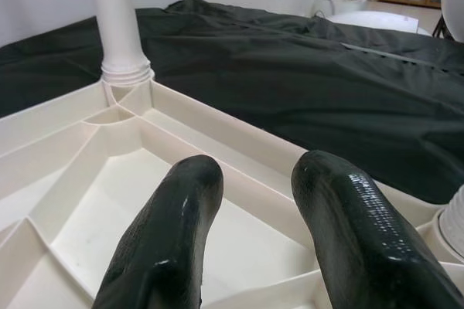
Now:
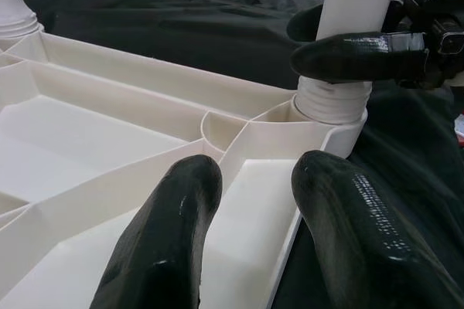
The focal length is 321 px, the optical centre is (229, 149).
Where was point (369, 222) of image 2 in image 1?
on the gripper
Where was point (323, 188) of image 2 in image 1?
on the gripper
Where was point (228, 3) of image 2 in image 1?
[279, 32]
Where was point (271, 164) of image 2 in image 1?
hidden
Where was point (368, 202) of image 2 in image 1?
on the gripper
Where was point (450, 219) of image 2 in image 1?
out of view
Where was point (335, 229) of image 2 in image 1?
on the gripper
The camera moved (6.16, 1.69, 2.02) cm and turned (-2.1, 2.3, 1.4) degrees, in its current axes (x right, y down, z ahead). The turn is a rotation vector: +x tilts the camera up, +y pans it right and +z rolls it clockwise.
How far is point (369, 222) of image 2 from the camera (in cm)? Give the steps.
Same point in image 1: it moves with the camera, so can't triangulate
Depth: about 6.1 cm
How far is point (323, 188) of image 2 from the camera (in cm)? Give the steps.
Same point in image 1: it moves with the camera, so can't triangulate
Depth: about 7.6 cm
